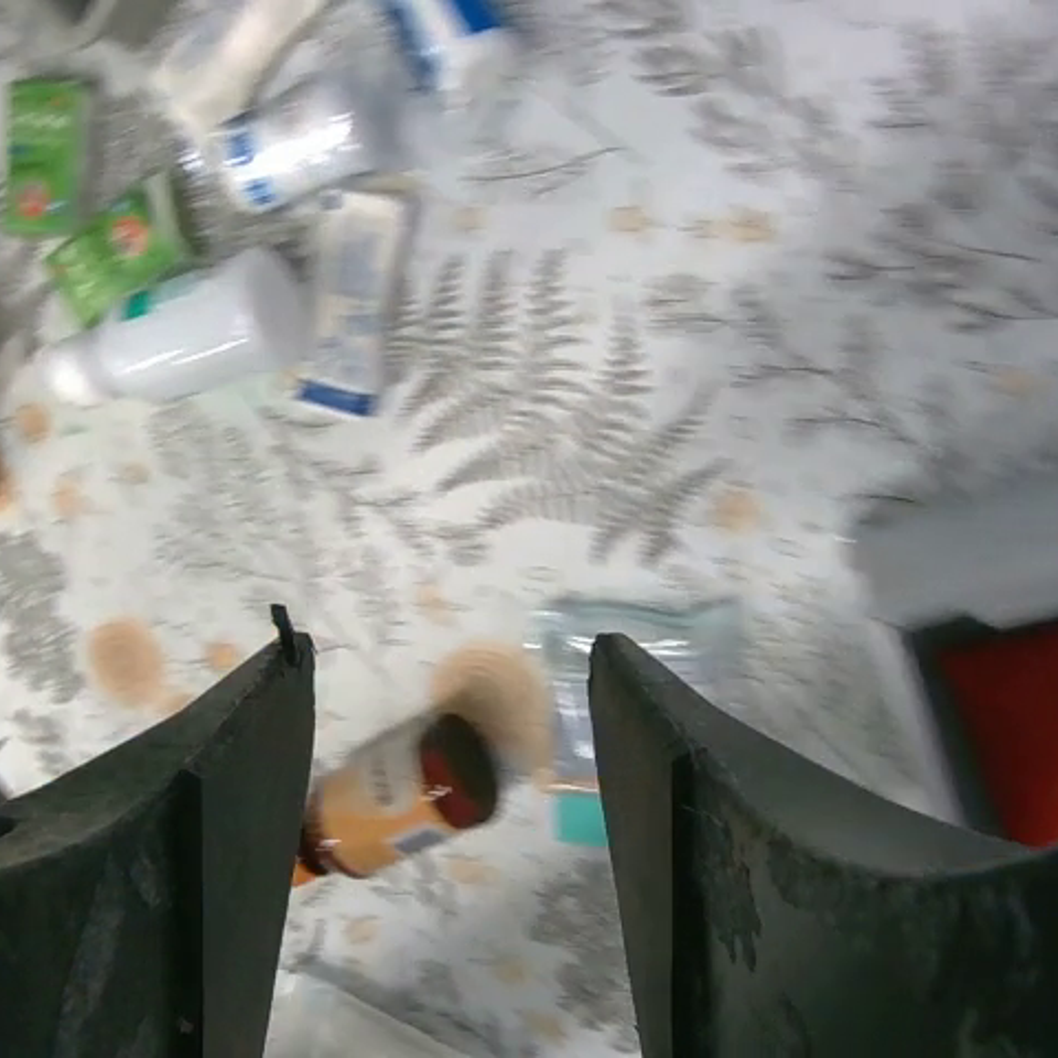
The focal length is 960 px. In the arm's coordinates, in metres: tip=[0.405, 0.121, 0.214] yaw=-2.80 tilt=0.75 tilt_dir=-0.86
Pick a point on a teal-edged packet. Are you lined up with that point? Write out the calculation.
Teal-edged packet: at (691, 638)
Going straight down, the gripper lands at: (644, 488)
Gap right in the image ≈ 0.020 m
Gap up in the image ≈ -0.053 m
Image right, in the arm's axes = (cos(yaw), sin(yaw)) = (cos(-2.80), sin(-2.80)) = (-0.942, -0.335)
Image up, in the arm's axes = (-sin(yaw), cos(yaw)) = (0.335, -0.942)
Move = gap right × image right + gap up × image up = 0.020 × (-0.942, -0.335) + (-0.053) × (0.335, -0.942) = (-0.037, 0.043) m
New position = tip + move = (0.405, 0.121) + (-0.037, 0.043) = (0.368, 0.164) m
Distance to move = √((-0.037)² + 0.043²) = 0.057 m
Lined up (within 0.02 m)? 0.057 ≥ 0.02, so no
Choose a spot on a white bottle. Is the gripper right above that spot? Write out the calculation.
White bottle: at (217, 329)
Going straight down, the gripper lands at: (644, 488)
Gap right in the image ≈ -0.148 m
Gap up in the image ≈ 0.058 m
Image right, in the arm's axes = (cos(yaw), sin(yaw)) = (cos(-2.80), sin(-2.80)) = (-0.942, -0.335)
Image up, in the arm's axes = (-sin(yaw), cos(yaw)) = (0.335, -0.942)
Move = gap right × image right + gap up × image up = -0.148 × (-0.942, -0.335) + 0.058 × (0.335, -0.942) = (0.159, -0.005) m
New position = tip + move = (0.405, 0.121) + (0.159, -0.005) = (0.564, 0.116) m
Distance to move = √(0.159² + (-0.005)²) = 0.159 m
Lined up (within 0.02 m)? 0.159 ≥ 0.02, so no
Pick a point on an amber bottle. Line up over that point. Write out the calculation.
Amber bottle: at (411, 792)
Going straight down, the gripper lands at: (644, 488)
Gap right in the image ≈ -0.076 m
Gap up in the image ≈ -0.110 m
Image right, in the arm's axes = (cos(yaw), sin(yaw)) = (cos(-2.80), sin(-2.80)) = (-0.942, -0.335)
Image up, in the arm's axes = (-sin(yaw), cos(yaw)) = (0.335, -0.942)
Move = gap right × image right + gap up × image up = -0.076 × (-0.942, -0.335) + (-0.110) × (0.335, -0.942) = (0.035, 0.129) m
New position = tip + move = (0.405, 0.121) + (0.035, 0.129) = (0.440, 0.250) m
Distance to move = √(0.035² + 0.129²) = 0.134 m
Lined up before the move (within 0.02 m)? 0.134 ≥ 0.02, so no
